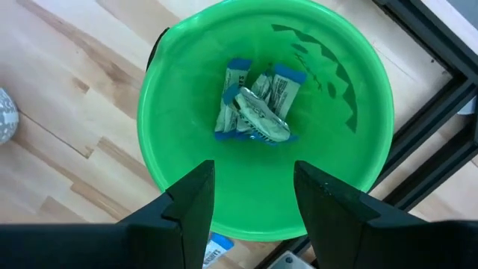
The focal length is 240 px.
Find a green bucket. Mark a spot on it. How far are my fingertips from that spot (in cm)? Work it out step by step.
Where the fingertips would meet: at (261, 174), depth ~ 10.9 cm
Green bucket: at (287, 32), depth ~ 17.6 cm
Forward = object depth - fingertip depth = 17.6 - 10.9 = 6.7 cm
Right of the fingertips ~ 2.6 cm
Down from the fingertips ~ -9.1 cm
Straight-line distance = sqrt(forward**2 + right**2 + down**2) = sqrt(6.7**2 + 2.6**2 + (-9.1)**2) = 11.6 cm
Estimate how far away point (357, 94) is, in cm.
17.2
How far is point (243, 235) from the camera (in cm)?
18.1
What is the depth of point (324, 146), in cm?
21.9
